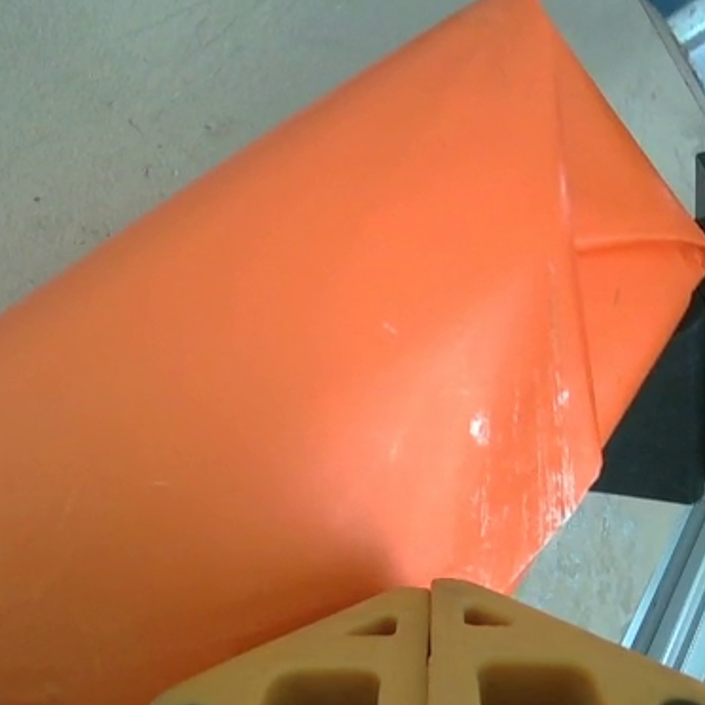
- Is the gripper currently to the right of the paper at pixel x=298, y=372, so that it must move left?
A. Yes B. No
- A. Yes
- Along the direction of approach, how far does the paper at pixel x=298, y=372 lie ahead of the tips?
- 6 millimetres
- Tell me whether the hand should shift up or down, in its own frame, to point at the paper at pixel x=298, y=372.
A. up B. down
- A. up
